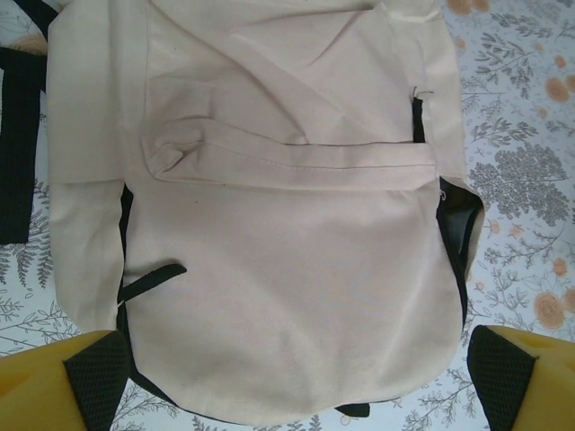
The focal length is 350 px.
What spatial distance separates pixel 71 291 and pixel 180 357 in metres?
0.087

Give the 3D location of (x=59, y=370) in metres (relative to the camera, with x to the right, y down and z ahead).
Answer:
(-0.047, 0.031, 0.070)

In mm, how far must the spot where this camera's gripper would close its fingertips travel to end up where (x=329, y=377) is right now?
139

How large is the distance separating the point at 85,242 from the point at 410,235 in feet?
0.803

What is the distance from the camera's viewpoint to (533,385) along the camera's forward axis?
7.0 cm

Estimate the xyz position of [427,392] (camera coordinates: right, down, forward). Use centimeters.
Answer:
(12.4, 16.0, 31.4)

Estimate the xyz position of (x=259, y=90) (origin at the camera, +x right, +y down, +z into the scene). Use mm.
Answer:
(-26, -104, 288)

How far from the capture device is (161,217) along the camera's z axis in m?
0.237

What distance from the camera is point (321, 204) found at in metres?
0.274

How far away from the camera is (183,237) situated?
0.777 feet

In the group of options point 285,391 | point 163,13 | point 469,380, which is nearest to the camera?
point 285,391

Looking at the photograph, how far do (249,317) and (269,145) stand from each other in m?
0.131

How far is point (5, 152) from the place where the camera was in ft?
0.878

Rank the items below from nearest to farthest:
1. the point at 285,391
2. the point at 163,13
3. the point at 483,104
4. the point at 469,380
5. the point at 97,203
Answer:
the point at 285,391 → the point at 97,203 → the point at 163,13 → the point at 469,380 → the point at 483,104

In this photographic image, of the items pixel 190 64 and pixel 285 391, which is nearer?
pixel 285 391

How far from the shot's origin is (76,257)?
23.0 cm

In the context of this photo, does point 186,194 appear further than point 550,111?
No

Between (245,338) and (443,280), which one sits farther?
(443,280)

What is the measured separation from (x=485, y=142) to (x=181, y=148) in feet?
1.163

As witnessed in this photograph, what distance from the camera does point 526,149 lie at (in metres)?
0.431

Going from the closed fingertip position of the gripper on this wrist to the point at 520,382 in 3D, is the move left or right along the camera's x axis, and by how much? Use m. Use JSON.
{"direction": "right", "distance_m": 0.047}

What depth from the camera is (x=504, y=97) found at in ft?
1.460

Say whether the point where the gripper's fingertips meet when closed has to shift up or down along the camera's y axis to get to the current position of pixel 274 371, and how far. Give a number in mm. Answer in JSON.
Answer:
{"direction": "down", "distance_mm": 60}

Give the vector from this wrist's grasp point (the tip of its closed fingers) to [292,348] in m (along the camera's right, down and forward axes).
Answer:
(-0.001, 0.049, 0.125)

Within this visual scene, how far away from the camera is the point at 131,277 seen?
227mm

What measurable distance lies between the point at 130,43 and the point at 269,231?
0.577ft

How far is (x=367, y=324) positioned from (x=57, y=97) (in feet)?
0.877
